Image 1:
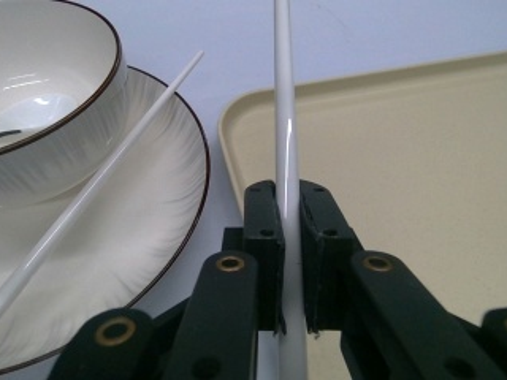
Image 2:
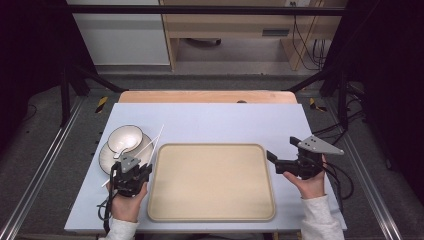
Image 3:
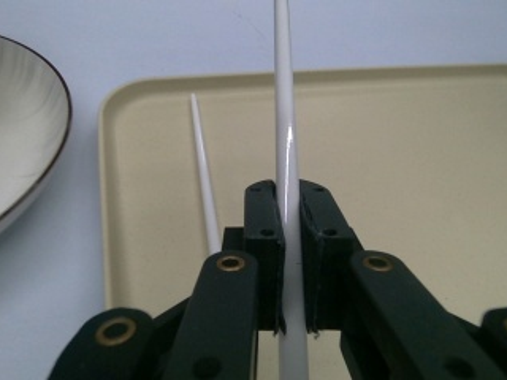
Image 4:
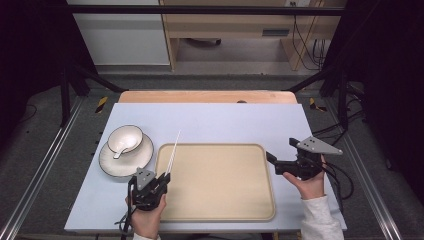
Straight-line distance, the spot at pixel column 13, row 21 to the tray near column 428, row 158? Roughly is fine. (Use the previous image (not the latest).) 13 inches
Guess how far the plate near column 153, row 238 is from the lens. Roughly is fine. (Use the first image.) 7 inches
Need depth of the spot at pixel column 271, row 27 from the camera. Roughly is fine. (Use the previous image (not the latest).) 13 inches
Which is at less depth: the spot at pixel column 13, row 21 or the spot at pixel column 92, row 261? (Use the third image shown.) The spot at pixel column 92, row 261
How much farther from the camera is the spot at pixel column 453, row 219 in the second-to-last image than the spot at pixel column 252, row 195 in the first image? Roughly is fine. 4 inches
